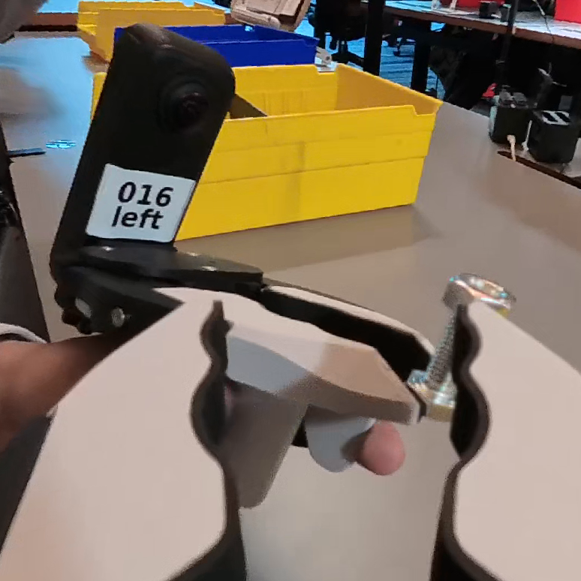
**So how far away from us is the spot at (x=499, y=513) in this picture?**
The spot at (x=499, y=513) sits 7.4 cm from the camera.

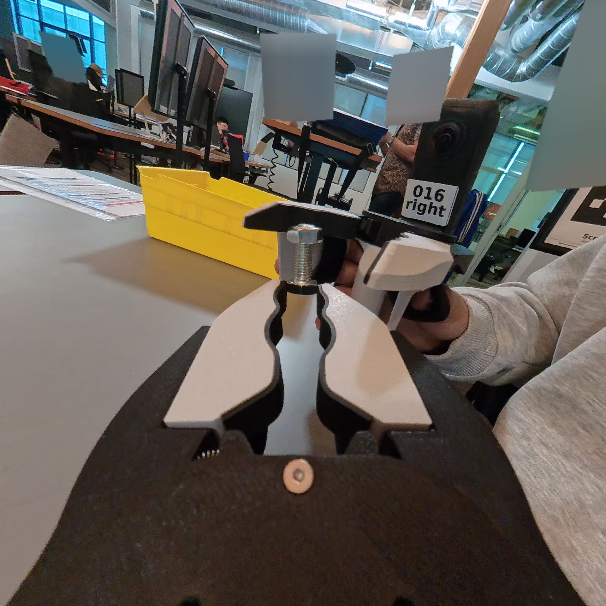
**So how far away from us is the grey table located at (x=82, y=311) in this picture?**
The grey table located at (x=82, y=311) sits 23.5 cm from the camera.

